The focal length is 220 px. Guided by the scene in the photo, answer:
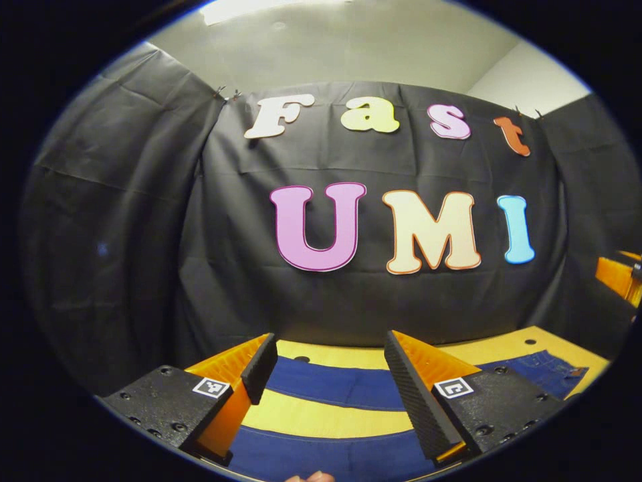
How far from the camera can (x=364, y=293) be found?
2.230 ft

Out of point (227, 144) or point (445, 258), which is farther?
point (227, 144)

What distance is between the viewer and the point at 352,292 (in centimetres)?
68.9

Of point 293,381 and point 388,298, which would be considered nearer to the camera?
point 293,381

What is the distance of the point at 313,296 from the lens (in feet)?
2.344

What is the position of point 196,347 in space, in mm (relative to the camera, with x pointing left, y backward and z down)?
(616, -791, 575)

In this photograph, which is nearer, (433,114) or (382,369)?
(382,369)

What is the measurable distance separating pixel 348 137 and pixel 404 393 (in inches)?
35.33

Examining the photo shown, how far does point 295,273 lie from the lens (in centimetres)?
73.0

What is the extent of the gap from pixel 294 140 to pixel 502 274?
1.041 meters

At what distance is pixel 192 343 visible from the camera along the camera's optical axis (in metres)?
0.782

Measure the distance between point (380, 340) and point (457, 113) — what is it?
46.23 inches

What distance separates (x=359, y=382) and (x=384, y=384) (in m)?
0.071

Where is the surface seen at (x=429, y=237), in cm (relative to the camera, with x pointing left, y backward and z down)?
(-36.2, -65.5, -1.3)

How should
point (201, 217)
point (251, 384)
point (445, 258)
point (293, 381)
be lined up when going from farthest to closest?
point (201, 217) > point (445, 258) > point (293, 381) > point (251, 384)

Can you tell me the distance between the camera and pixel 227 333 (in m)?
0.808

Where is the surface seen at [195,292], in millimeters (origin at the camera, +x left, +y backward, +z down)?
(575, -832, 259)

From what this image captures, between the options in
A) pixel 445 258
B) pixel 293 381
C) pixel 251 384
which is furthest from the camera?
pixel 445 258

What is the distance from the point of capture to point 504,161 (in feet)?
2.059

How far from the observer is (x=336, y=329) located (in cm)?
69.9

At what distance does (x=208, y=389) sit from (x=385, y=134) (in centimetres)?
93.2

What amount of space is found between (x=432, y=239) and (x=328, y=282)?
39.2 centimetres

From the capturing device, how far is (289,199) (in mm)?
755
